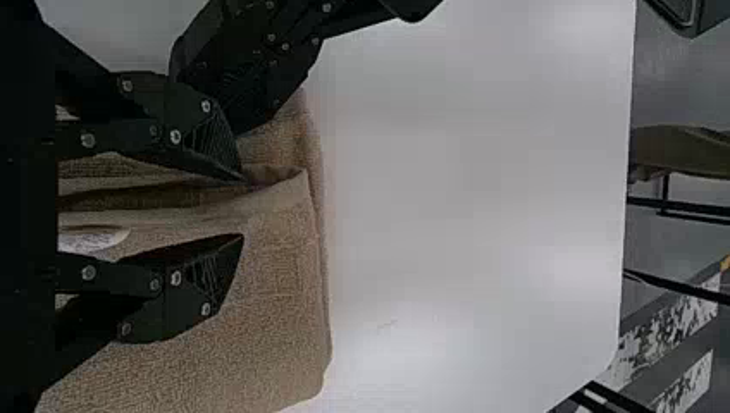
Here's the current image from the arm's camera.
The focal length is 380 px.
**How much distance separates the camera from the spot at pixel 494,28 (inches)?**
It's about 14.1 in away.

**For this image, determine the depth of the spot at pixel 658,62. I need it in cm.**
Roughly 206.8 cm from the viewpoint.

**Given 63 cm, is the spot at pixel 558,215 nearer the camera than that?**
yes

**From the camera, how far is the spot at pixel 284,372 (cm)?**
I'd say 25.2 cm.

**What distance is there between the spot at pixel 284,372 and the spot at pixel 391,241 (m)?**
That's roughly 0.133 m.

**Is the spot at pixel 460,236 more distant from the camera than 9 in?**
yes

